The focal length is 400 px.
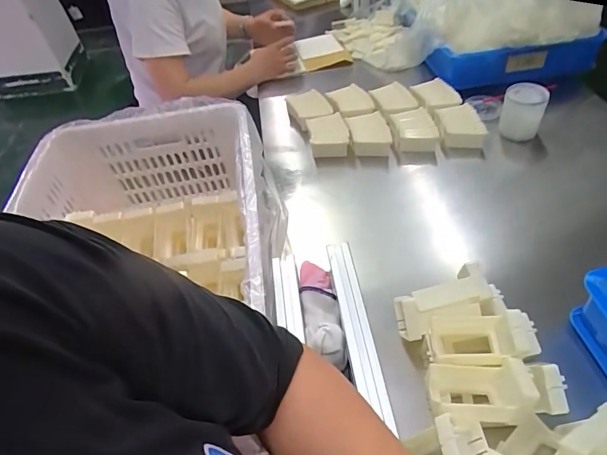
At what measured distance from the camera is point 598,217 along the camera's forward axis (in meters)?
1.642

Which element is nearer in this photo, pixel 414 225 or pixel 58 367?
pixel 58 367

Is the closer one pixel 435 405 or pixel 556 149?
pixel 435 405

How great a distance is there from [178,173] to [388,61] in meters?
0.710

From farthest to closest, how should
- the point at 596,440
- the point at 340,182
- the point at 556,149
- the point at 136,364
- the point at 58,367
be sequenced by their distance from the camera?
the point at 556,149 → the point at 340,182 → the point at 596,440 → the point at 136,364 → the point at 58,367

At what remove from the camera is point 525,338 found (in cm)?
42.7

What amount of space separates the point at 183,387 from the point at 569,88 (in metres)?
1.132

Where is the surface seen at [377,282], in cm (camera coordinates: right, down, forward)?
(22.3, 16.6, 118.5)

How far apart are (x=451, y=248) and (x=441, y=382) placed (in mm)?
726

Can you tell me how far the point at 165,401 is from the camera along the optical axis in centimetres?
22.6

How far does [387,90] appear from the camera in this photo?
95.2 cm

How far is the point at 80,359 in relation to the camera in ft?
0.619

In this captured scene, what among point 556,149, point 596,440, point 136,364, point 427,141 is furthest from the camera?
point 556,149

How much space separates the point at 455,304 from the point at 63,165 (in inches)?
29.82

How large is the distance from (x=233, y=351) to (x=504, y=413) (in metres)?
0.308

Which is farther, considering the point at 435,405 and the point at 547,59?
the point at 547,59

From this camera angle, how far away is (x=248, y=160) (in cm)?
66.0

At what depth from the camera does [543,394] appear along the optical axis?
1.352 ft

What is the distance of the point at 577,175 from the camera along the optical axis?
1504mm

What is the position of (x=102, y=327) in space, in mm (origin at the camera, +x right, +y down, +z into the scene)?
(-96, 48, 202)

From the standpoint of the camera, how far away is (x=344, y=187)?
955 mm

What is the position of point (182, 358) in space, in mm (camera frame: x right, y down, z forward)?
(-70, 77, 240)

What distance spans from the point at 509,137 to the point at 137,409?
91.4cm
